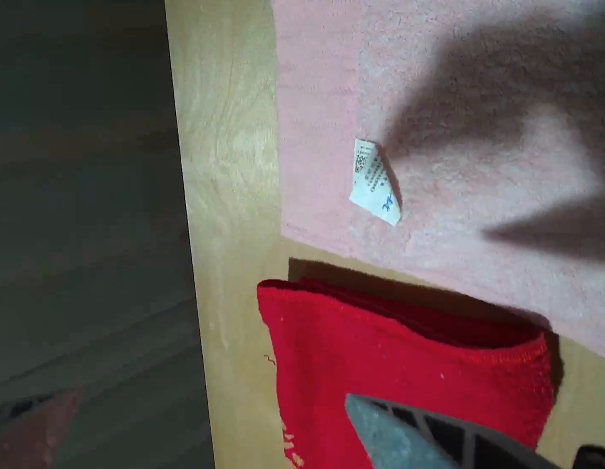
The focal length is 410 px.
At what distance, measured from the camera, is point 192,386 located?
3.952 feet

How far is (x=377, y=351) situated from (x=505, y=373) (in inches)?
2.67

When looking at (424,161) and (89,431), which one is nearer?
(424,161)

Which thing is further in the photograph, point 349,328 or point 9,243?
point 9,243

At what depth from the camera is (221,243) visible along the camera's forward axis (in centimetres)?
34.3

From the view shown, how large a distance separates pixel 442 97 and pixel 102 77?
781 mm

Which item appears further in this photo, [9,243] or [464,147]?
[9,243]

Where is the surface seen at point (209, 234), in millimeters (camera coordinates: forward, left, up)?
(350, 77, 2)

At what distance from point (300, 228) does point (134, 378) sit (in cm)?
96.9

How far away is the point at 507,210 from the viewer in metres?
0.178

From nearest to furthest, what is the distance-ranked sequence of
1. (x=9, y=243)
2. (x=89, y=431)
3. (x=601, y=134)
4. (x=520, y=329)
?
(x=601, y=134)
(x=520, y=329)
(x=9, y=243)
(x=89, y=431)

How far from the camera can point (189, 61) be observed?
296mm

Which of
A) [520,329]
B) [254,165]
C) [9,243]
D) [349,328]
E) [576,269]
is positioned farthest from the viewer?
[9,243]

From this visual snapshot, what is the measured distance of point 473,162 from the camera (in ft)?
0.595

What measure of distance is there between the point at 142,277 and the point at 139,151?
31.1 cm

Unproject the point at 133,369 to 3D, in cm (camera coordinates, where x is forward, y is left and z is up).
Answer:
(101.9, 44.7, -36.3)

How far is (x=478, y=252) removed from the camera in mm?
192

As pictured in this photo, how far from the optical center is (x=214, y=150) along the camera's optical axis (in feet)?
1.014

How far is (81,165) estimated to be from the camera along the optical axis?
78.4 centimetres

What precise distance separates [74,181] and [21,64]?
0.799ft

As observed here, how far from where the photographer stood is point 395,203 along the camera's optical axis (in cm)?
20.9

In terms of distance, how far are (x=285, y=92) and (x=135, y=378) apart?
1021mm

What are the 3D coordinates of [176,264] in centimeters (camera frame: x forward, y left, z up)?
(103.5, 31.9, -7.1)
